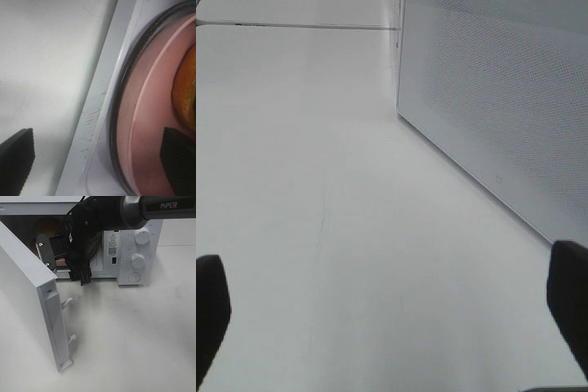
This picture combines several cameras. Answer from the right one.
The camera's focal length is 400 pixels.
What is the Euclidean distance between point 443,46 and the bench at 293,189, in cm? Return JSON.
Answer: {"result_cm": 23.6}
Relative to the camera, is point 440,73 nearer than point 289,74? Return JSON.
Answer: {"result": true}
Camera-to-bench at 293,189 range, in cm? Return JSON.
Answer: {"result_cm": 48.2}
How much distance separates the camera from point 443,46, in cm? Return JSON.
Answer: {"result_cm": 42.4}
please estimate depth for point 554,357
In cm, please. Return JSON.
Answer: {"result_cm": 36.7}
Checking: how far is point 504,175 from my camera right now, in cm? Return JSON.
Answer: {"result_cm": 44.3}
